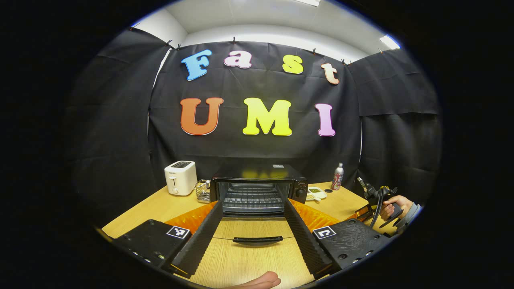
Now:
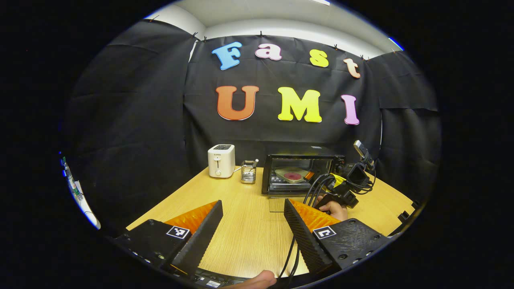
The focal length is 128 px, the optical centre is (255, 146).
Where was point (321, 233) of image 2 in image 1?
on the gripper
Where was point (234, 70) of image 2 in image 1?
[200, 80]
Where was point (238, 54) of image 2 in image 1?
[207, 63]
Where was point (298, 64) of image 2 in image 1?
[268, 72]
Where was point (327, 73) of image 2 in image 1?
[301, 81]
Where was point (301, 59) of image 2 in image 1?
[273, 66]
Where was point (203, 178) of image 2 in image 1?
[163, 194]
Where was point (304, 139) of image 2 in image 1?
[272, 155]
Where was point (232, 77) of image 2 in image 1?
[198, 88]
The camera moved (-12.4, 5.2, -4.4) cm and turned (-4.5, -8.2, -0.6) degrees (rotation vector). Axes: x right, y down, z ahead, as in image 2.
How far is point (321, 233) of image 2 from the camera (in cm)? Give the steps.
Match in image 1: it moves with the camera, so can't triangulate
Depth by eye ≈ 6.3 cm
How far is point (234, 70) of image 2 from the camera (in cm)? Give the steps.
Match in image 1: (200, 80)
Lens distortion: too large to triangulate
Depth by eye ≈ 81.3 cm
